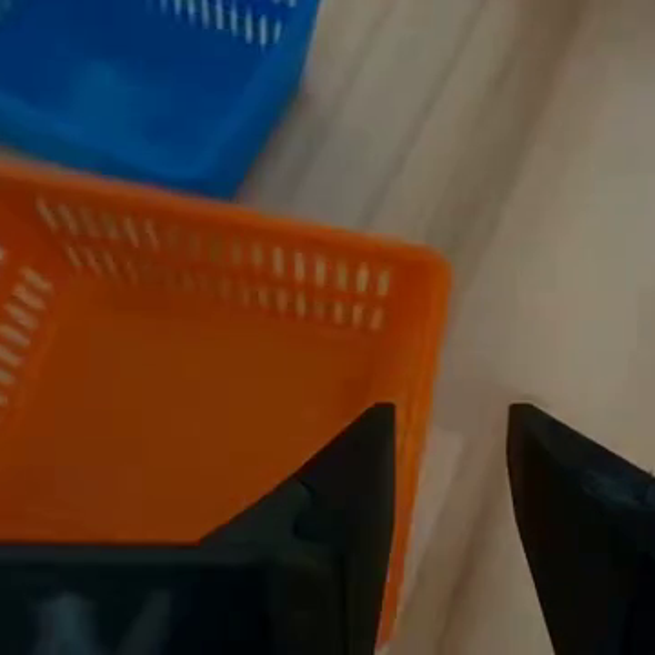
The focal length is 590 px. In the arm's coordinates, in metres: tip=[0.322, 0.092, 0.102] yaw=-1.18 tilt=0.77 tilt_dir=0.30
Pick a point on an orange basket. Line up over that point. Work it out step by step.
Orange basket: pixel (135, 339)
Spot straight below the gripper: (411, 509)
Error right in the picture ≈ -0.104 m
Error up in the picture ≈ 0.059 m
Picture right, in the arm's axes = (cos(yaw), sin(yaw)) = (cos(-1.18), sin(-1.18)) = (0.381, -0.925)
Picture up, in the arm's axes = (-sin(yaw), cos(yaw)) = (0.925, 0.381)
Move = error right · picture right + error up · picture up = -0.104 · (0.381, -0.925) + 0.059 · (0.925, 0.381) = (0.015, 0.119) m
New position = tip + move = (0.322, 0.092) + (0.015, 0.119) = (0.337, 0.211) m
Distance to move = √(0.015² + 0.119²) = 0.120 m
Lined up before moving (within 0.02 m)? 0.120 ≥ 0.02, so no
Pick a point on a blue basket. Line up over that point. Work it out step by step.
Blue basket: pixel (135, 90)
Spot straight below the gripper: (411, 509)
Error right in the picture ≈ -0.122 m
Error up in the picture ≈ 0.174 m
Picture right, in the arm's axes = (cos(yaw), sin(yaw)) = (cos(-1.18), sin(-1.18)) = (0.381, -0.925)
Picture up, in the arm's axes = (-sin(yaw), cos(yaw)) = (0.925, 0.381)
Move = error right · picture right + error up · picture up = -0.122 · (0.381, -0.925) + 0.174 · (0.925, 0.381) = (0.114, 0.179) m
New position = tip + move = (0.322, 0.092) + (0.114, 0.179) = (0.436, 0.271) m
Distance to move = √(0.114² + 0.179²) = 0.212 m
Lined up before moving (within 0.02 m)? 0.212 ≥ 0.02, so no
